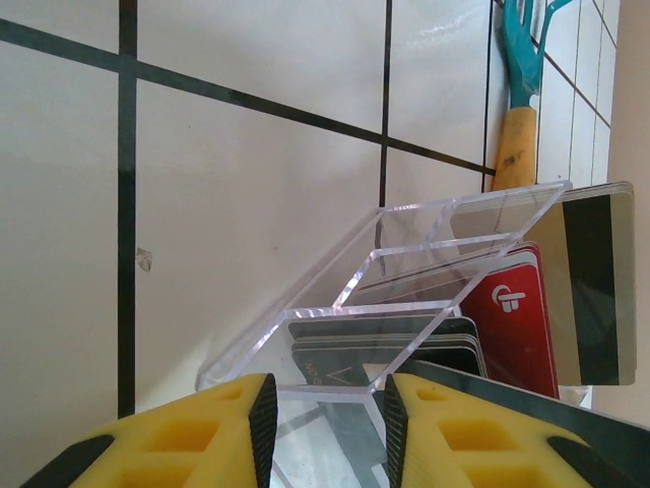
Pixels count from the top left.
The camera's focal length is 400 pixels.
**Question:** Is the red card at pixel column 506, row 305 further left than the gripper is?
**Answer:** No

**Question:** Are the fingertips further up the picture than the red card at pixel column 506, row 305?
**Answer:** No.

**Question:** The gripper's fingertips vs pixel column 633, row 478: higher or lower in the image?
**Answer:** The gripper's fingertips are higher in the image.

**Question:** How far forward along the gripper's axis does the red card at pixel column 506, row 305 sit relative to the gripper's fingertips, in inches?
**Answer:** 1.1 in more.

